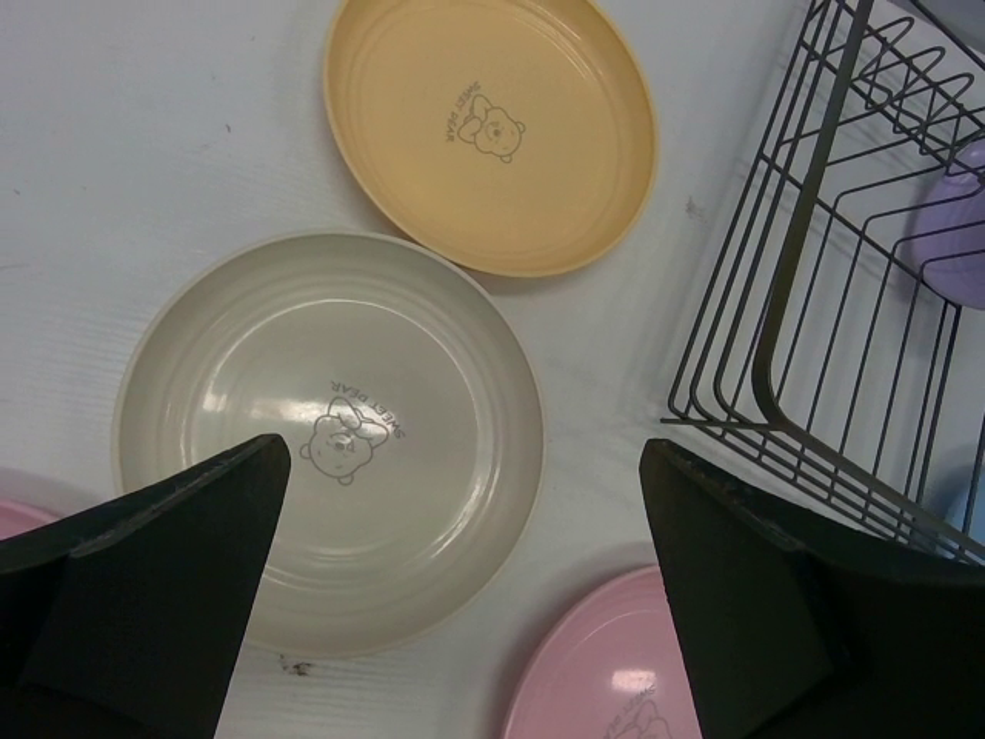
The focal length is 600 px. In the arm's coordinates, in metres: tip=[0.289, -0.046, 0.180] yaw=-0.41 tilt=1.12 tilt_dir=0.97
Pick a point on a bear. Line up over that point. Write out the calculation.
Bear: at (343, 442)
Where the gripper would land: (358, 473)
Offset right in the image: about -0.009 m
Offset up in the image: about 0.015 m
Image right, in the arm's axes = (cos(yaw), sin(yaw)) = (cos(-0.41), sin(-0.41)) = (0.917, -0.399)
Image up, in the arm's axes = (-sin(yaw), cos(yaw)) = (0.399, 0.917)
Move = offset right * image right + offset up * image up = -0.009 * (0.917, -0.399) + 0.015 * (0.399, 0.917) = (-0.002, 0.017) m
New position = tip + move = (0.289, -0.046) + (-0.002, 0.017) = (0.287, -0.029) m
Distance to move = sqrt((-0.002)^2 + 0.017^2) = 0.017 m
Lined up already (within 0.02 m)? 0.017 < 0.02, so yes
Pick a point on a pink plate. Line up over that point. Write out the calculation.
Pink plate: at (607, 678)
Where the gripper would land: (358, 473)
Offset right in the image: about 0.140 m
Offset up in the image: about -0.108 m
Image right, in the arm's axes = (cos(yaw), sin(yaw)) = (cos(-0.41), sin(-0.41)) = (0.917, -0.399)
Image up, in the arm's axes = (-sin(yaw), cos(yaw)) = (0.399, 0.917)
Move = offset right * image right + offset up * image up = 0.140 * (0.917, -0.399) + (-0.108) * (0.399, 0.917) = (0.085, -0.155) m
New position = tip + move = (0.289, -0.046) + (0.085, -0.155) = (0.374, -0.201) m
Distance to move = sqrt(0.085^2 + (-0.155)^2) = 0.177 m
Lined up already (within 0.02 m)? 0.177 >= 0.02, so no
